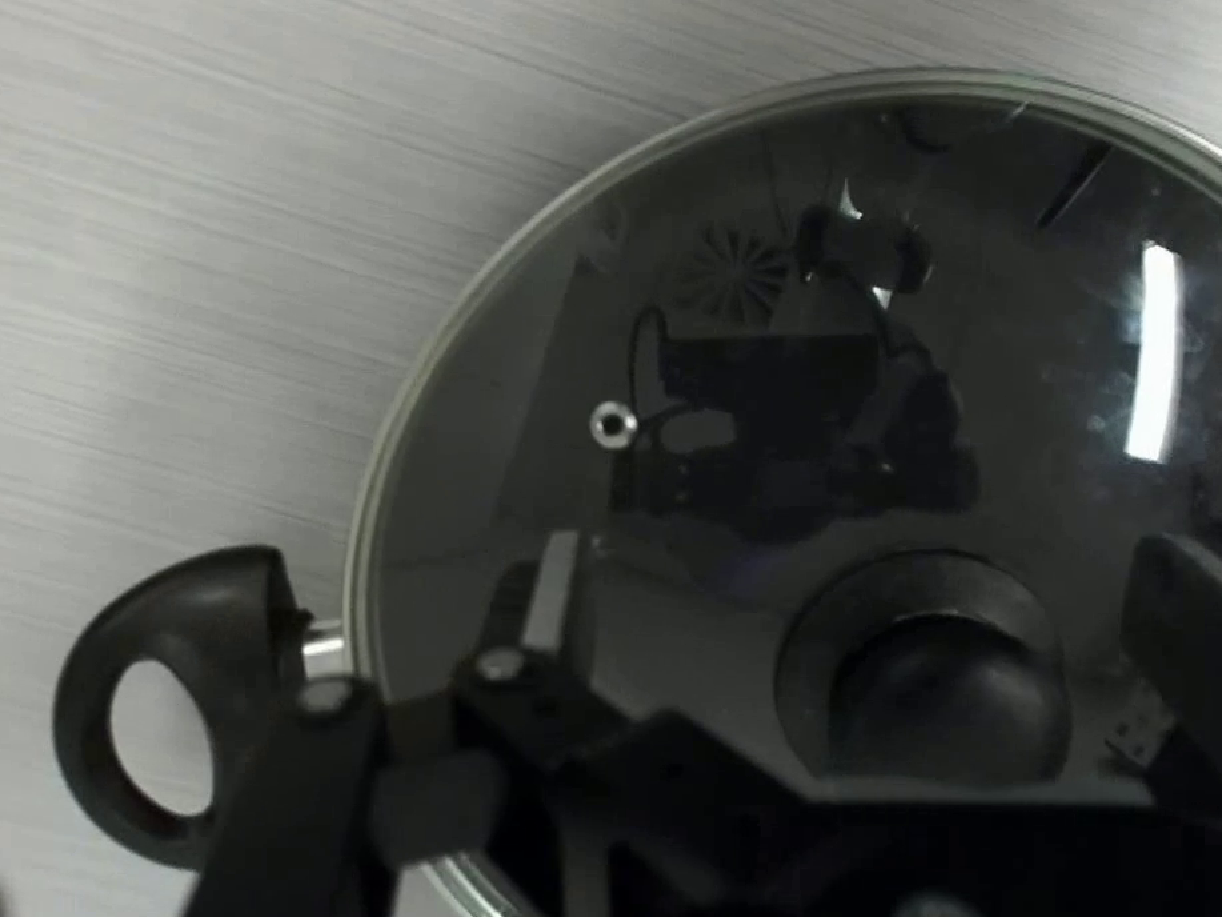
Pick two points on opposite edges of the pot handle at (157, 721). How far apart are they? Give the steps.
Actual size: about 7.2 cm
Endpoints: (101, 829), (249, 545)
Size in pixels = sqrt((249 - 101)^2 + (829 - 545)^2) = 320 px
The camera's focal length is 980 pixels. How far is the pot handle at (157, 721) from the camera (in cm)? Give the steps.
Distance from the camera = focal length * actual size / size in pixels = 980 * 7.2 / 320 = 22.1 cm
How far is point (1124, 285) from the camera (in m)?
0.211
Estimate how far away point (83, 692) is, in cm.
22.1
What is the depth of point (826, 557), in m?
0.209
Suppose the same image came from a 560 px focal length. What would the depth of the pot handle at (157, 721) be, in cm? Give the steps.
Distance from the camera = focal length * actual size / size in pixels = 560 * 7.2 / 320 = 12.6 cm
